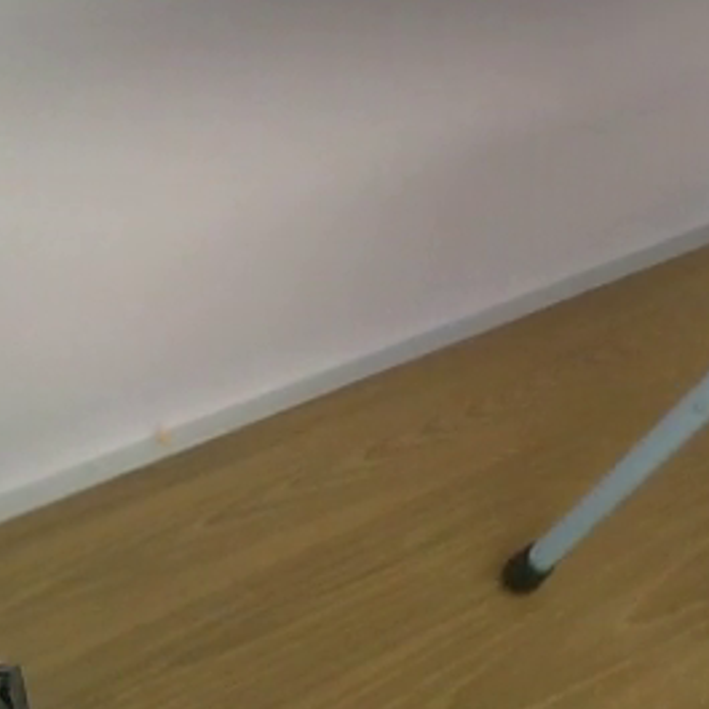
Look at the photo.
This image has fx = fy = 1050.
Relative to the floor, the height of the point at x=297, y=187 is 12 centimeters.
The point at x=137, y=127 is 18 centimeters above the floor.
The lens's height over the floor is 41 centimeters.
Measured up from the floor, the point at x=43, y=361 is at 6 centimeters.
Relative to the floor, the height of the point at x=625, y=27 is 17 centimeters.
